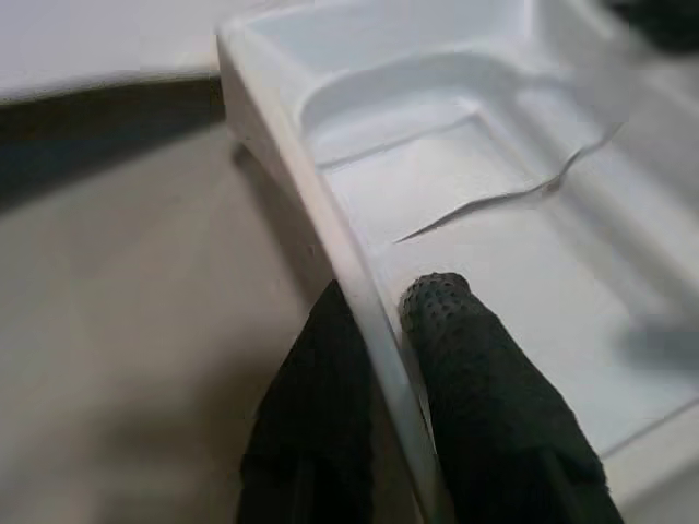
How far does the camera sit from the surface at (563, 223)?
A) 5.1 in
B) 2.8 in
A
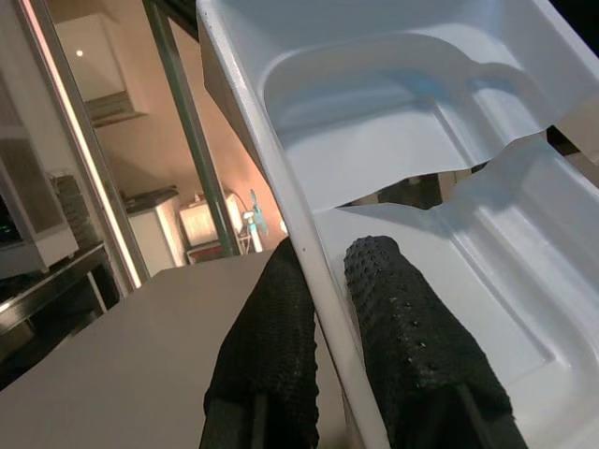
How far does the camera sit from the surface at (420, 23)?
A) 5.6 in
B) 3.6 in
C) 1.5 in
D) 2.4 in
A
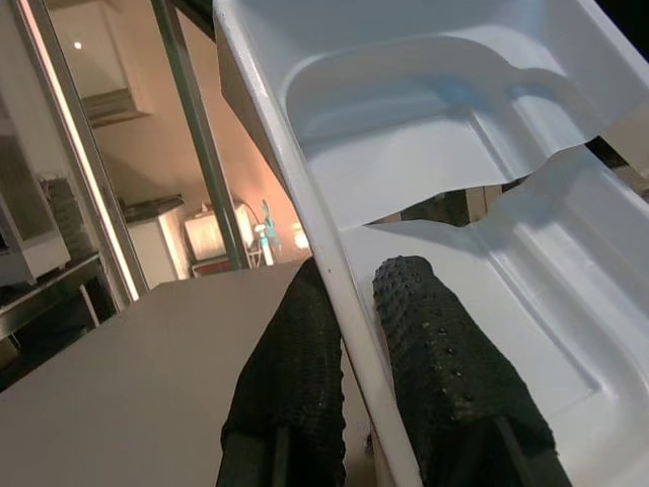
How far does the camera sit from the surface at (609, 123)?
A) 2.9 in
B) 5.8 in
B
